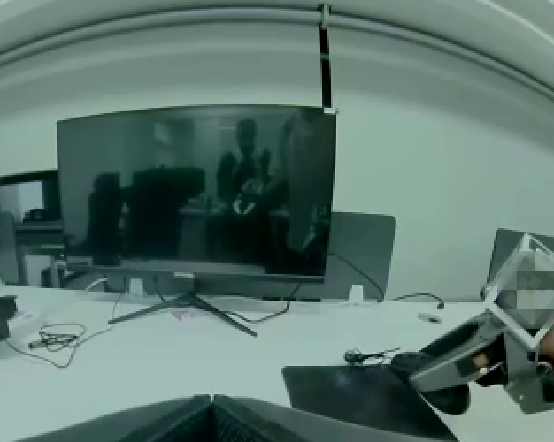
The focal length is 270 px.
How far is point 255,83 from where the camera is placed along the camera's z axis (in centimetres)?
96.1

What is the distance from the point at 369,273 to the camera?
2.471 feet

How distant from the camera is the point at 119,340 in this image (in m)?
0.43

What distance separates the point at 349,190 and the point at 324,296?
0.45 metres

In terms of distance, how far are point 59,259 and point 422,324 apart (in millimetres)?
1237

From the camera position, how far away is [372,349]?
0.51 m

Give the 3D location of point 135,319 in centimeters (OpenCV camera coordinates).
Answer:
(-32.1, 22.5, 52.9)

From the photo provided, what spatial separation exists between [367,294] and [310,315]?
0.20m

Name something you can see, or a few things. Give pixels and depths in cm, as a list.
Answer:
- mat (360, 396): 35.6 cm

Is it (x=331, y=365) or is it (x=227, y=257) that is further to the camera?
(x=227, y=257)

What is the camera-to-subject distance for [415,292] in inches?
42.67

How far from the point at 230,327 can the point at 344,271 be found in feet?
1.17

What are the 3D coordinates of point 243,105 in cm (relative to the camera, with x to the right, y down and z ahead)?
(-6.1, -23.9, 53.8)

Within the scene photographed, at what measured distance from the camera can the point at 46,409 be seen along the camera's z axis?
216 mm

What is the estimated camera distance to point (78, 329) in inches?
17.23

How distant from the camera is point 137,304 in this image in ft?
1.98

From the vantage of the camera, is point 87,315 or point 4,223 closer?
point 87,315

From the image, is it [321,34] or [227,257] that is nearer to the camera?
[227,257]
